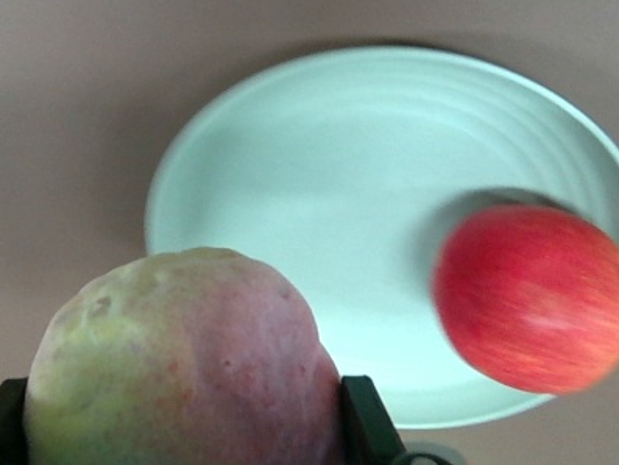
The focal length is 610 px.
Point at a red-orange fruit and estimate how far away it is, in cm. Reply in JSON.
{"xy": [537, 297], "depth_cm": 22.3}
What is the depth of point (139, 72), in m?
0.28
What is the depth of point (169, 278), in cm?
13.2
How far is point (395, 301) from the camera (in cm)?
31.1
